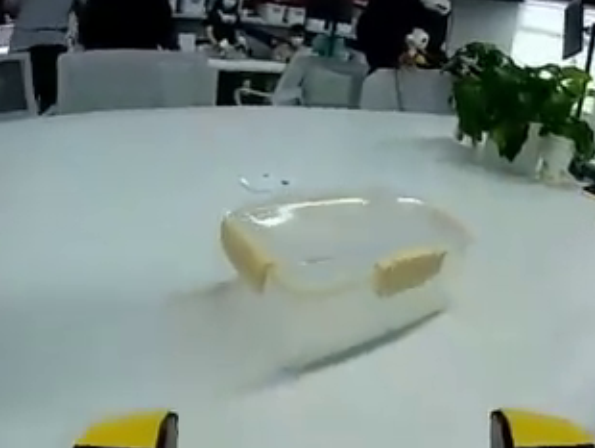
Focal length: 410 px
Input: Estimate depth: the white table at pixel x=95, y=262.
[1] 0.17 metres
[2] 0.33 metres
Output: [2] 0.33 metres
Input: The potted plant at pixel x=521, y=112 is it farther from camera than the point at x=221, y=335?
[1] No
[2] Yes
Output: [2] Yes
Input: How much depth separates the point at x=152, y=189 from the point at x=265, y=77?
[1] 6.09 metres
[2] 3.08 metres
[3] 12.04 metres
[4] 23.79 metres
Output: [2] 3.08 metres
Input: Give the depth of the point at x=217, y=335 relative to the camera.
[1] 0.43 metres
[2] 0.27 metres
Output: [2] 0.27 metres
